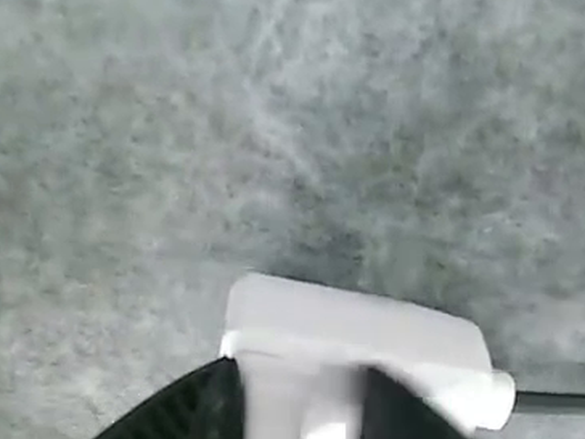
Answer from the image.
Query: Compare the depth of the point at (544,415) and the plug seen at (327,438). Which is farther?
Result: point at (544,415)
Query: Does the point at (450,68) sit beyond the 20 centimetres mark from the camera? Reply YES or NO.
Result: NO
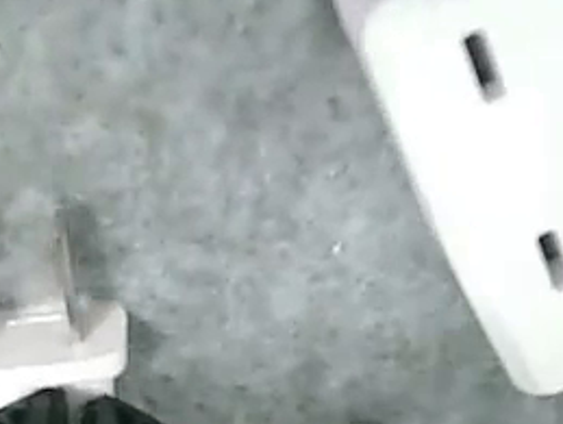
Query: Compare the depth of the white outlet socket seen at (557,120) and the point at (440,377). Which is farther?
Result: point at (440,377)
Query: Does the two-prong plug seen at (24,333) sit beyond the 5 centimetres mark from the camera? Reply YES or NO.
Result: YES
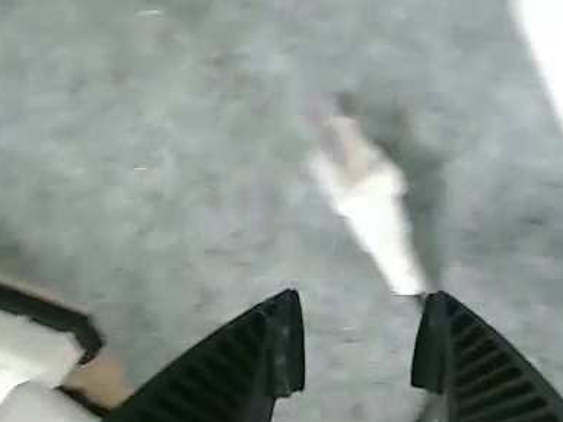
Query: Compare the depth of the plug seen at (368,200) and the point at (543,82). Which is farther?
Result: plug seen at (368,200)
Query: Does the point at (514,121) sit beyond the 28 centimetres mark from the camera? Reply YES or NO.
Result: NO
